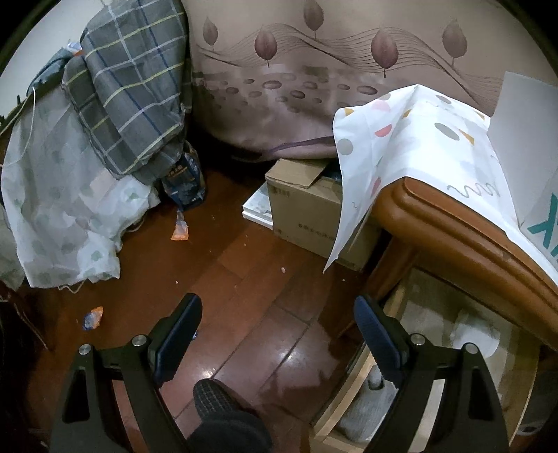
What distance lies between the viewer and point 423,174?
0.361 ft

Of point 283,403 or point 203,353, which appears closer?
point 283,403

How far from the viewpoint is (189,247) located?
689mm

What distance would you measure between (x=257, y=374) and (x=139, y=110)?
790 mm

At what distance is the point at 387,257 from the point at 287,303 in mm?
412

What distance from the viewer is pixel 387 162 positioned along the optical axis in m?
0.150

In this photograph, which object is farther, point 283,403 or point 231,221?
point 231,221

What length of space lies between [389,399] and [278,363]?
0.354 m

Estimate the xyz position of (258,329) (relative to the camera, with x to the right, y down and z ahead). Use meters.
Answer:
(-0.052, 0.239, 0.519)

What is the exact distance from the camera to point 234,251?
0.669 m

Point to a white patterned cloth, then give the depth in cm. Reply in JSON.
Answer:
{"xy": [412, 139], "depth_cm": 14.0}

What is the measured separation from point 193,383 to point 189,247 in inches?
17.37

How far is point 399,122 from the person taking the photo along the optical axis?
197mm

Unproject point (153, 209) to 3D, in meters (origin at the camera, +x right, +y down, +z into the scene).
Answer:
(-0.546, -0.119, 0.825)

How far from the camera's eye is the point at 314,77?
0.387 metres

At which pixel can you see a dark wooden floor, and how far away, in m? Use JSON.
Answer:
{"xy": [250, 279], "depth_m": 0.606}

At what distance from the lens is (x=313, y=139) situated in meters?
0.512

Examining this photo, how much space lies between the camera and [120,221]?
0.668 m

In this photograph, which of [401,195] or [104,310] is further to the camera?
[104,310]
